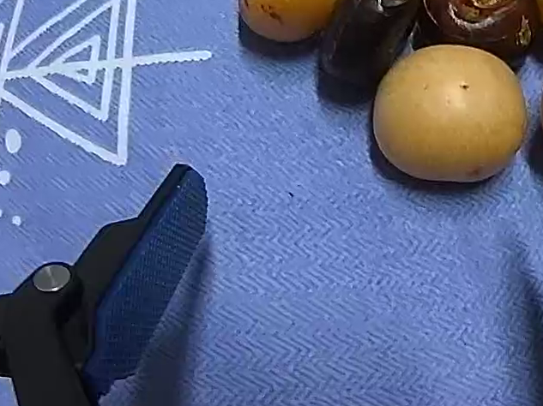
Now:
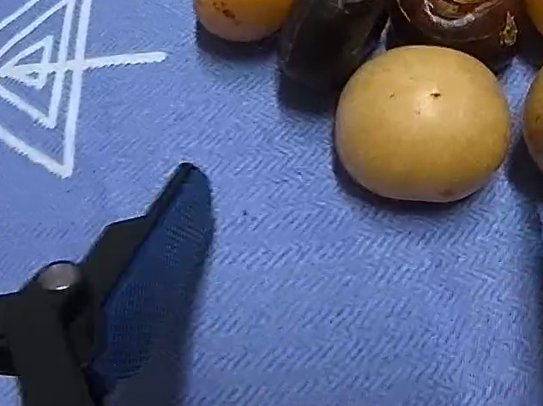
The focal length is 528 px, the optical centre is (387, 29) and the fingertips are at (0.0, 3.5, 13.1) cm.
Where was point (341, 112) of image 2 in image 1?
[379, 104]
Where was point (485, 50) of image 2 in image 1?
[503, 50]
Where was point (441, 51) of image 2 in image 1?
[466, 50]
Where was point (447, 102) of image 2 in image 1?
[474, 94]
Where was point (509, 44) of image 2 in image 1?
[523, 45]
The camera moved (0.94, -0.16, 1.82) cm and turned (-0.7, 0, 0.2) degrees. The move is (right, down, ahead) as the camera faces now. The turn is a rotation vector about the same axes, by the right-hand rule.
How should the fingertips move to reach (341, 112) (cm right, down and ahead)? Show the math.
In image 1: (379, 104)
Lens distortion: small
Corrected for the turn = (379, 104) rotated by (0.7, 0, -0.2) degrees = (379, 97)
Disparity in x = 379 - 341 = 38 px
Pixels from centre = 379 - 387 = -8 px
Depth = (focal length * move right - pixels from centre * move ahead) / disparity = (528 * 0.94 - (-8) * 1.82) / 38 = (496.32 - (-14.56)) / 38 = 510.88 / 38 = 13.4 cm
Right of the camera = (x - centre x) * depth / focal length = (341 - 387) * 13.4 / 528 = -1.2 cm
Down from the camera = (y - centre y) * depth / focal length = (112 - 29) * 13.4 / 528 = 2.1 cm
From the fingertips = (right, down, depth) - fingertips = (-1.2, 2.1, 13.4) - (0.0, 3.5, 13.1) = (-1.2, -1.4, 0.3) cm
If I closed now, would that point be between the fingertips? maybe
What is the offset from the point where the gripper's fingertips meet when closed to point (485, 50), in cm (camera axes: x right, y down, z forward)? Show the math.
In image 1: (503, 50)
Lens distortion: small
Corrected for the turn = (503, 50) rotated by (0.7, 0, -0.2) degrees = (503, 43)
Disparity in x = 503 - 485 = 18 px
Pixels from centre = 503 - 387 = 116 px
Depth = (focal length * move right - pixels from centre * move ahead) / disparity = (528 * 0.94 - 116 * 1.82) / 18 = (496.32 - 211.12) / 18 = 285.2 / 18 = 15.8 cm
Right of the camera = (x - centre x) * depth / focal length = (485 - 387) * 15.8 / 528 = 2.9 cm
Down from the camera = (y - centre y) * depth / focal length = (50 - 29) * 15.8 / 528 = 0.6 cm
From the fingertips = (right, down, depth) - fingertips = (2.9, 0.6, 15.8) - (0.0, 3.5, 13.1) = (2.9, -2.9, 2.7) cm
If I closed now, would that point be between the fingertips? no
